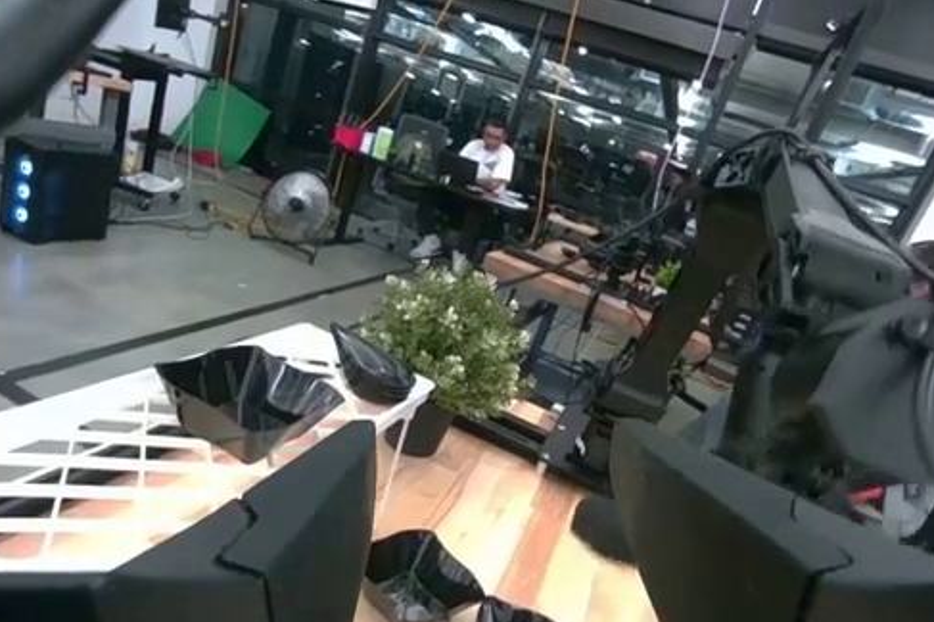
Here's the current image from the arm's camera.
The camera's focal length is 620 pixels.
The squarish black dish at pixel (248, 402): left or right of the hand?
Left
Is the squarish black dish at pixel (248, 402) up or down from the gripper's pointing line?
Down
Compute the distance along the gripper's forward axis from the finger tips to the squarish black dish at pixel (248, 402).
10.3 in
